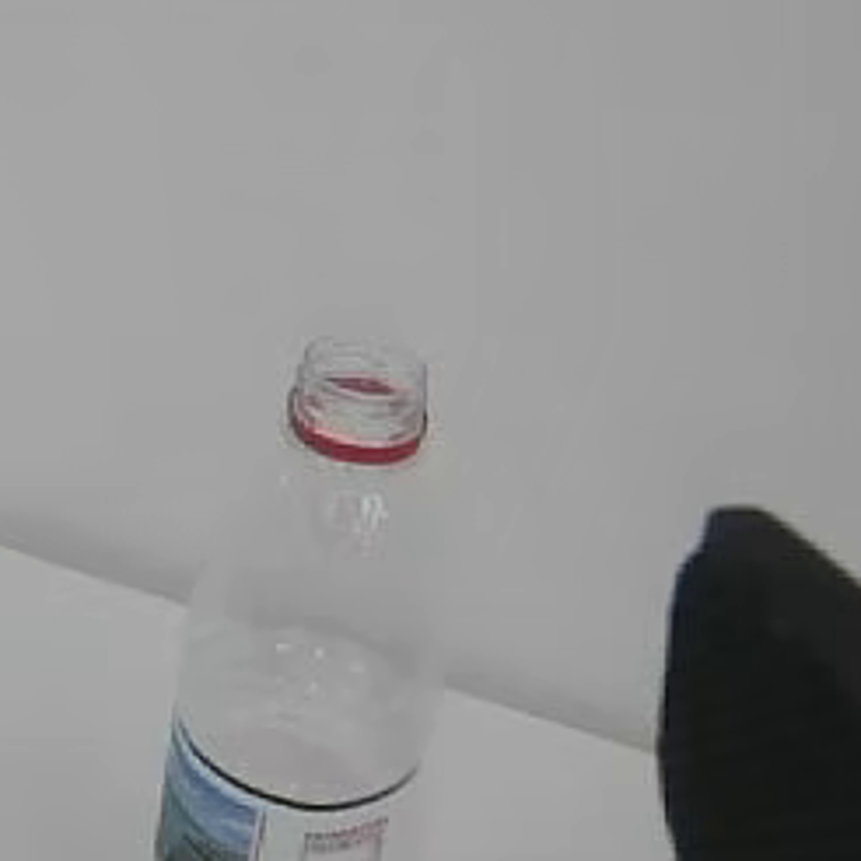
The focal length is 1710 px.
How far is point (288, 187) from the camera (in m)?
0.578
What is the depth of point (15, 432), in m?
0.654
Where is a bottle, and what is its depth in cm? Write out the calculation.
Pixel: (292, 810)
Opposite edges: (173, 715), (425, 753)
Apparent size = sqrt((425 - 173)**2 + (753 - 715)**2) = 255 px
True size ~ 6.0 cm
Distance from the camera = focal length * true size / apparent size = 1710 * 6.0 / 255 = 40.2 cm
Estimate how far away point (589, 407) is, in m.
0.574
